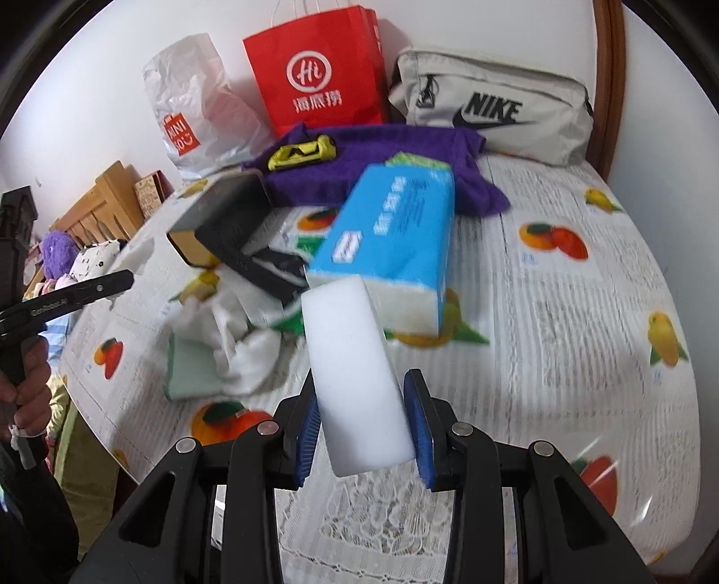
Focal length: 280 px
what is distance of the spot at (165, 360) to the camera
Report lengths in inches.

Its depth is about 8.6 inches.

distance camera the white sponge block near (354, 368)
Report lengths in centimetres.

9.9 centimetres.

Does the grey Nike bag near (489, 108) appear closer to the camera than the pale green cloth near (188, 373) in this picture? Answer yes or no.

no

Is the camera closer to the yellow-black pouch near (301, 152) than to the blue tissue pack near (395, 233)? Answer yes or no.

no

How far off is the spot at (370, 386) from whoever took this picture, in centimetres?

About 9.4 centimetres.

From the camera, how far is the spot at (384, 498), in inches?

The spot at (384, 498) sits about 5.2 inches away.

